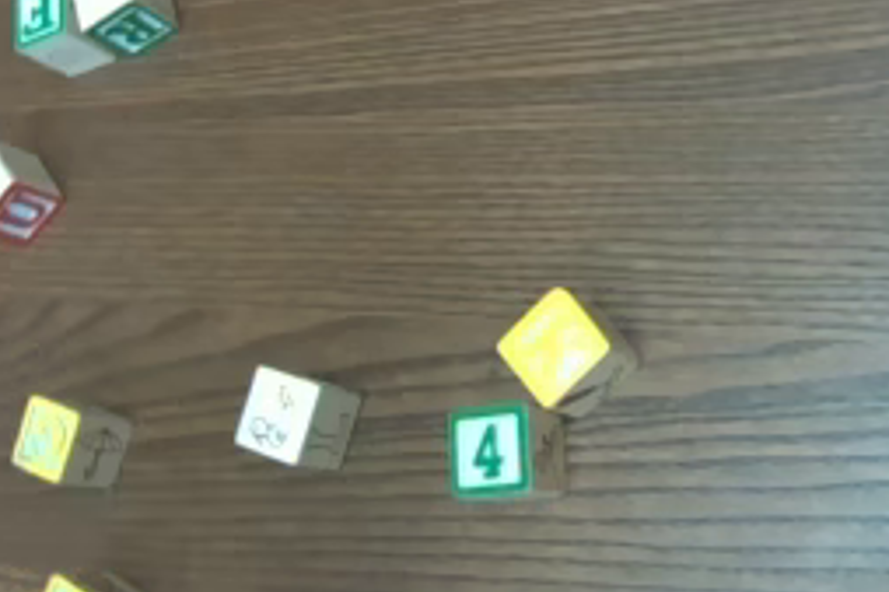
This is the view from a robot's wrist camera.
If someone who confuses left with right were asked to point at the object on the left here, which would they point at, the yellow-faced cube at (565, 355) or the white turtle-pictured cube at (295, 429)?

the yellow-faced cube

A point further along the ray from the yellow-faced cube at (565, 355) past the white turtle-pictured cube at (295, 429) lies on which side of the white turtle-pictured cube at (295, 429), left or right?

left

